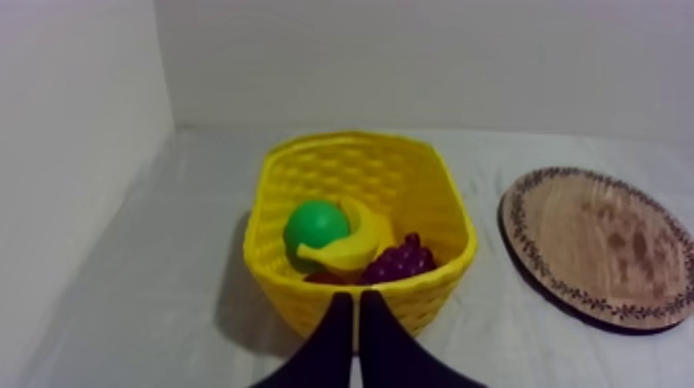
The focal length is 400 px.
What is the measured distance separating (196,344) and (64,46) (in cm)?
37.3

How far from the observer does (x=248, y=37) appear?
0.613 metres

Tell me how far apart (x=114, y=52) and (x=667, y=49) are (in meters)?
0.983

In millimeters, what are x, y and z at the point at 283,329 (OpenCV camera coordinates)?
(-61, 128, 368)

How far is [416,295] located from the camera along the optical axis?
0.288 metres

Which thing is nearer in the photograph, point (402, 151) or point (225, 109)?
point (402, 151)

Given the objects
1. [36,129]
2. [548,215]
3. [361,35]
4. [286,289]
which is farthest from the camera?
[361,35]

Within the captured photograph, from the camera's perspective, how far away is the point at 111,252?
44.7 cm

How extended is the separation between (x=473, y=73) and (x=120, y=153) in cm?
58.3

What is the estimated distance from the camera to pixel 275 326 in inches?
14.60

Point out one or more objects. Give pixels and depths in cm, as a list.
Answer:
- round green fruit (314, 226): 39.9 cm
- yellow basket (310, 169): 46.1 cm

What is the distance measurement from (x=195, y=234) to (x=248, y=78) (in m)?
0.308

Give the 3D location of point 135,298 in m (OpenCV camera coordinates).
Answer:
(-0.237, 0.113, 0.392)

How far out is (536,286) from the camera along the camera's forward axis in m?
0.405

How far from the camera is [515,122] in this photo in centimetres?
68.4

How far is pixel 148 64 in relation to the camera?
0.576m

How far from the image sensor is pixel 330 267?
381mm

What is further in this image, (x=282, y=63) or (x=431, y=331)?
(x=282, y=63)
